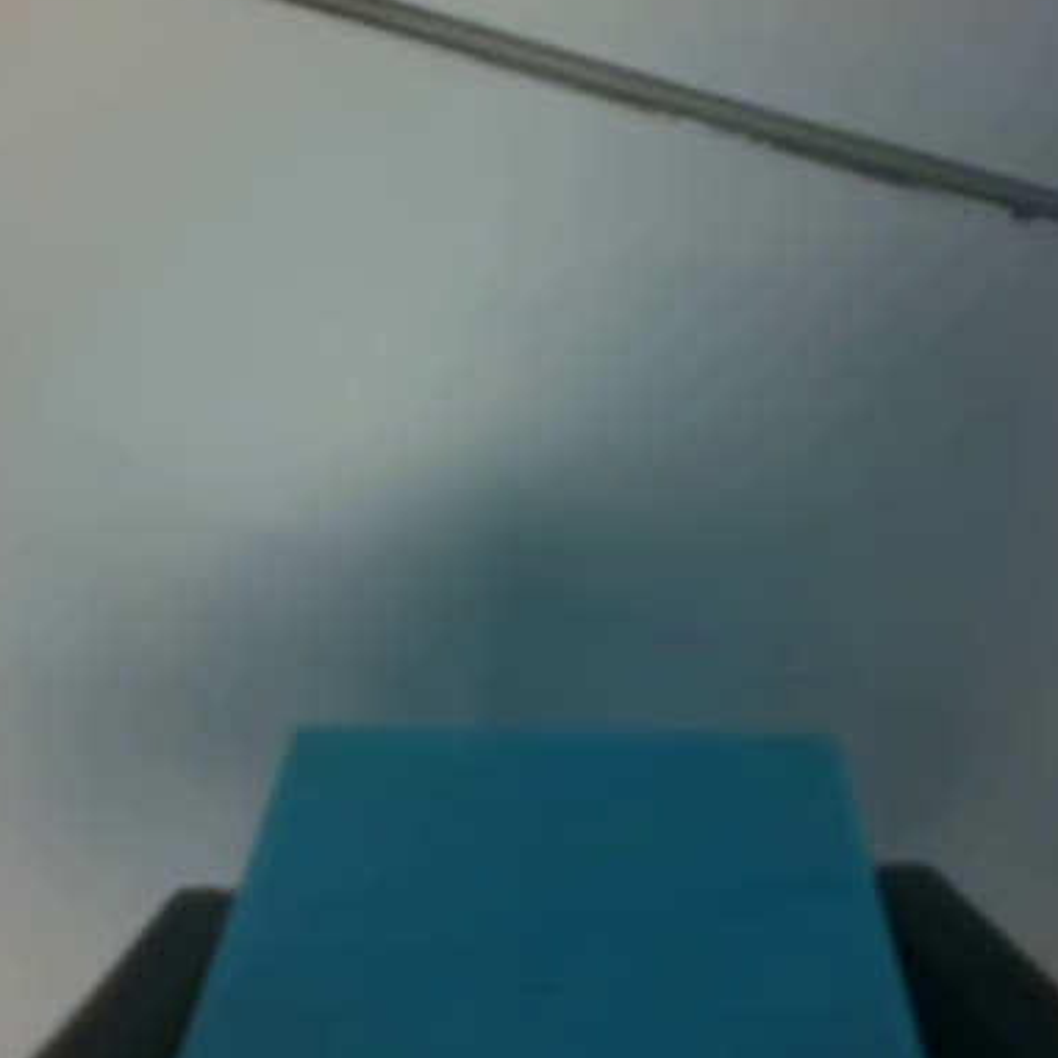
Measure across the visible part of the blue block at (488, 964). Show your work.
Actual span ≈ 4.0 cm
Edges: (215, 964), (895, 964)
Apparent span = 895 − 215 = 680 px
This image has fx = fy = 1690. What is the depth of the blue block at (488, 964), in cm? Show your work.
Distance from the camera = focal length × actual span / apparent span = 1690 × 4.0 / 680 = 9.9 cm
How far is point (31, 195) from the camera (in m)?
0.15
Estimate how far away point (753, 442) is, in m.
0.15
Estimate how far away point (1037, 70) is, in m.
0.14
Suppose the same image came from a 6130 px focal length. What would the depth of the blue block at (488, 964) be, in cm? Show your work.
Distance from the camera = focal length × actual span / apparent span = 6130 × 4.0 / 680 = 36.1 cm
